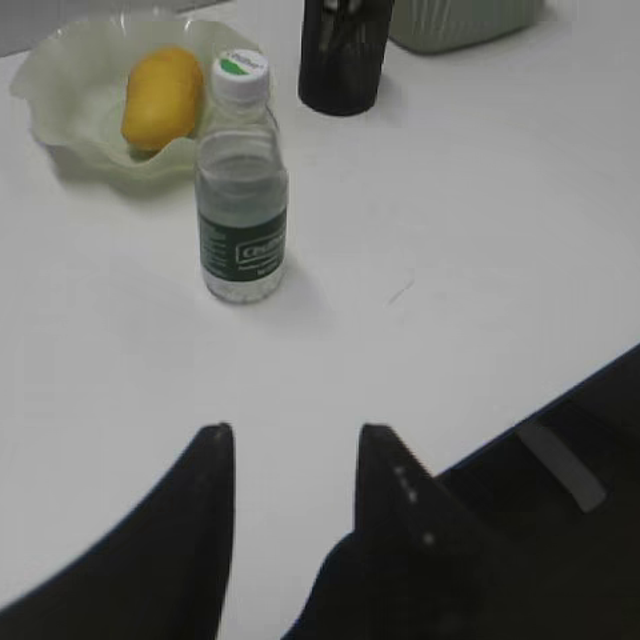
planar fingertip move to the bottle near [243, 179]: 26 millimeters left; 2 millimeters up
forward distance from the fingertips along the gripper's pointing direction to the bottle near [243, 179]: 284 millimeters
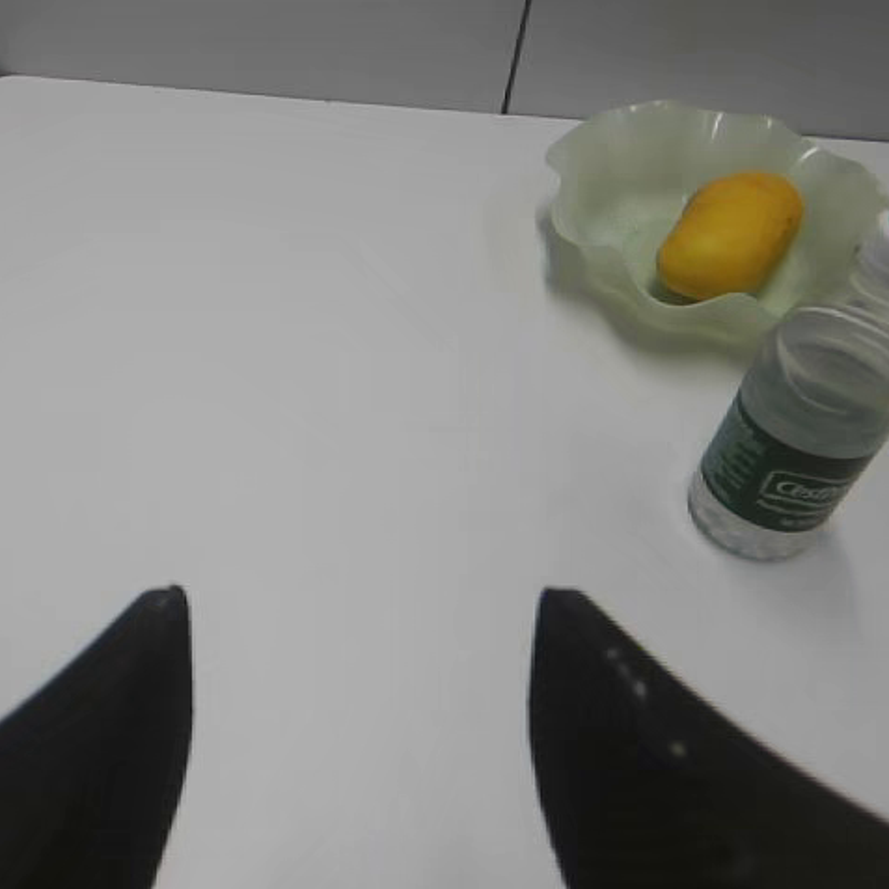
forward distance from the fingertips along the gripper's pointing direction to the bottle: 241 millimeters
